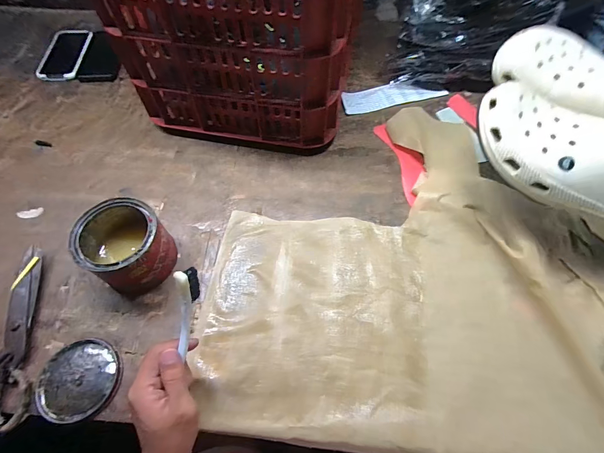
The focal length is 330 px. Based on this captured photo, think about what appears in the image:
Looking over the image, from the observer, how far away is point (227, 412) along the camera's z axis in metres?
0.389

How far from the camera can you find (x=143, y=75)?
1.628ft

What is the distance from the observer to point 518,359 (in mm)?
417

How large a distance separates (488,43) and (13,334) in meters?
0.831

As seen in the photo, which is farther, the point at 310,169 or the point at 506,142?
the point at 310,169

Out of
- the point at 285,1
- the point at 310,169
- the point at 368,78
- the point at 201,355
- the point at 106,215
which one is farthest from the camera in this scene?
the point at 368,78

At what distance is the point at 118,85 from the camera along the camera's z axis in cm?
66.0

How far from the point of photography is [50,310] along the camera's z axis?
0.444 m

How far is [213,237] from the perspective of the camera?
502mm

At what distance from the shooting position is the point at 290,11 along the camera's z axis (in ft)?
1.270

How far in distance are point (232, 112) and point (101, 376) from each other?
1.389 feet

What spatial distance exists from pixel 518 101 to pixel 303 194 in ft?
1.021

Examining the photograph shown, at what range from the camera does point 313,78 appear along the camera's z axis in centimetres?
46.1

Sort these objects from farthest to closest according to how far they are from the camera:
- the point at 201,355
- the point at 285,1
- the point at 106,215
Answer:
the point at 106,215 > the point at 201,355 > the point at 285,1

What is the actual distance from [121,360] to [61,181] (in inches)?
12.64

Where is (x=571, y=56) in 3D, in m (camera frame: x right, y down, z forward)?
(0.333, -0.210, 0.405)

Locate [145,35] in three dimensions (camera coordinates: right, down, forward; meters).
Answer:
(-0.216, -0.263, 0.450)

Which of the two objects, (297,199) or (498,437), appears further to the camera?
(297,199)

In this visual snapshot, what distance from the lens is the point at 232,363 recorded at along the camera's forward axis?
415mm

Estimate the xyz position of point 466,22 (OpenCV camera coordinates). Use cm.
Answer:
(27.0, -33.5, 53.5)

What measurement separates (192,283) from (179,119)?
382 mm

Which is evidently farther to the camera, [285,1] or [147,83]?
[147,83]

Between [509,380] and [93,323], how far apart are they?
53.9cm
